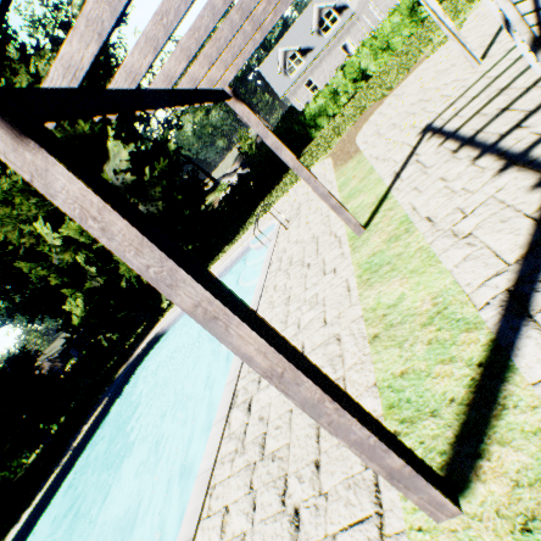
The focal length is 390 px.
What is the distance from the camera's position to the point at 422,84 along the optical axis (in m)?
11.5

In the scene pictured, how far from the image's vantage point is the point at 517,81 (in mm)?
6073

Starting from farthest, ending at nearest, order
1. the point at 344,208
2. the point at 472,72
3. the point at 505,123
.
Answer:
the point at 472,72, the point at 344,208, the point at 505,123

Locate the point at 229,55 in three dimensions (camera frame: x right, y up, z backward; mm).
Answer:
(-512, 2628, -4944)

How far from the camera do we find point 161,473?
39.5 ft

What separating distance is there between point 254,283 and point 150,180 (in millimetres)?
9708

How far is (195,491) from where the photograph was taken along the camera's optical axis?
434cm

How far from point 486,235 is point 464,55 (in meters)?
6.31

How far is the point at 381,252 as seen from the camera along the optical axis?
533 centimetres

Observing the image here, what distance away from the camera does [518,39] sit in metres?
5.47

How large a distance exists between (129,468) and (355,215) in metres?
13.0

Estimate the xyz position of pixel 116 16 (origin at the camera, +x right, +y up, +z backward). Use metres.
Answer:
(-0.80, 1.30, -2.06)

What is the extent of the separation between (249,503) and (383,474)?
201 cm

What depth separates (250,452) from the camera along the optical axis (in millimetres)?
4142

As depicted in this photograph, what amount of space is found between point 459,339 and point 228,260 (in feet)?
47.0

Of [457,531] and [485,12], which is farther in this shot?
[485,12]

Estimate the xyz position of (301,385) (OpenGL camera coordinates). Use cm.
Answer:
(15, -55, -183)

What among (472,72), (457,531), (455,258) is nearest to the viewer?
(457,531)

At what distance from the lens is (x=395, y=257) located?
4.92m

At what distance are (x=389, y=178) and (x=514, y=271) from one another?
468 cm

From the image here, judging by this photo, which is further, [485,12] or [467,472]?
[485,12]

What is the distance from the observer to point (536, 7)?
15.2ft

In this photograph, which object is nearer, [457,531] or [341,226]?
[457,531]
